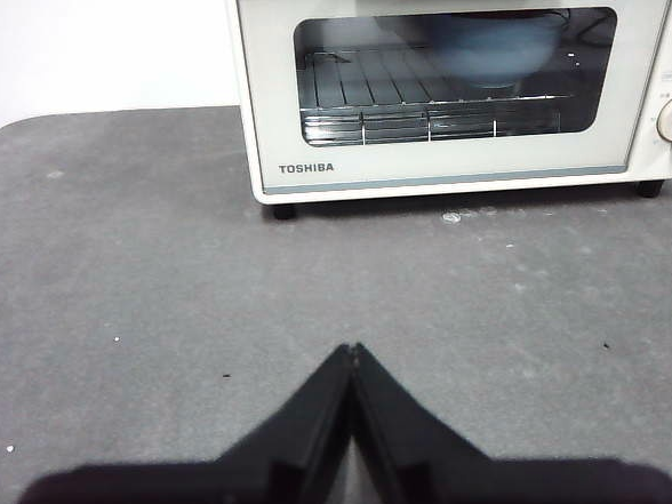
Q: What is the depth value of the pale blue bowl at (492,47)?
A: 14.1 inches or so.
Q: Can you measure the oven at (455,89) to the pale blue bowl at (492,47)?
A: About 1.4 inches.
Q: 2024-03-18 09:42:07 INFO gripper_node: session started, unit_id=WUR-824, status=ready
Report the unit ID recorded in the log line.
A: The unit ID in the log line is WUR-824.
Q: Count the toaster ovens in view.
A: One toaster oven.
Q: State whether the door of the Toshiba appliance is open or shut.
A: The door is shut.
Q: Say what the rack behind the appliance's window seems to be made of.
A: The rack seems to be made of metal wire.
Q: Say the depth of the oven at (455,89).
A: Approximately 14.7 inches.
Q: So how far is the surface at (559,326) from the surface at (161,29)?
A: I'd say 23.0 inches.
